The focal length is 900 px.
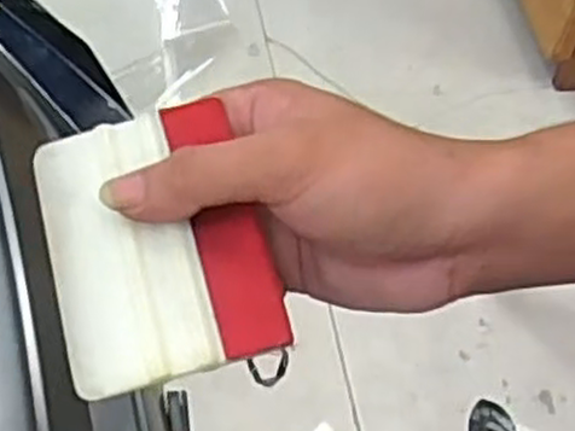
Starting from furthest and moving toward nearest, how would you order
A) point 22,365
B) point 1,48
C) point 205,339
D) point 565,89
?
point 565,89 → point 1,48 → point 22,365 → point 205,339

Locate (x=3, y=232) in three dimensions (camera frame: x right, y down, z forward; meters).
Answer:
(-0.144, 0.008, 0.446)

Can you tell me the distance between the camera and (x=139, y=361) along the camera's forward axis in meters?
0.30

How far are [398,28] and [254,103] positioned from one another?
163.0 centimetres

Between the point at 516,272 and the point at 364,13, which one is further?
the point at 364,13

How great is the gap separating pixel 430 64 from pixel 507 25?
0.23m

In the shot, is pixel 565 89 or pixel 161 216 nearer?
pixel 161 216

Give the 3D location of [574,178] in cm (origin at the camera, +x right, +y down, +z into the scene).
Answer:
(9.7, -1.3, 31.4)

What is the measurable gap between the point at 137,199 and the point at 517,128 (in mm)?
1629

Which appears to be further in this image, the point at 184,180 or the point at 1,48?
the point at 1,48

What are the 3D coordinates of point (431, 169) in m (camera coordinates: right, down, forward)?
(0.047, -0.015, 0.301)

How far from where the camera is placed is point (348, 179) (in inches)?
11.41

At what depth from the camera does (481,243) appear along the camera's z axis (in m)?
0.31

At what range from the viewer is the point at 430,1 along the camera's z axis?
1.96 metres

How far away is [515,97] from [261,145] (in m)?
1.62

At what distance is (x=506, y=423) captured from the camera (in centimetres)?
144.2

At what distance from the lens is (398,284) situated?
0.32m

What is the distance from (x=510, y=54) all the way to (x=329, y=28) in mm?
378

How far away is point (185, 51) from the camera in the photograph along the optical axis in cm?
177.7

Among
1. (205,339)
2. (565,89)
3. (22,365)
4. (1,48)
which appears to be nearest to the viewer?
(205,339)

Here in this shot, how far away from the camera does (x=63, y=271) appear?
0.32 m

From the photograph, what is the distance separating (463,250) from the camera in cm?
30.9

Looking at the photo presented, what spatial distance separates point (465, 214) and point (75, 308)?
13.6cm
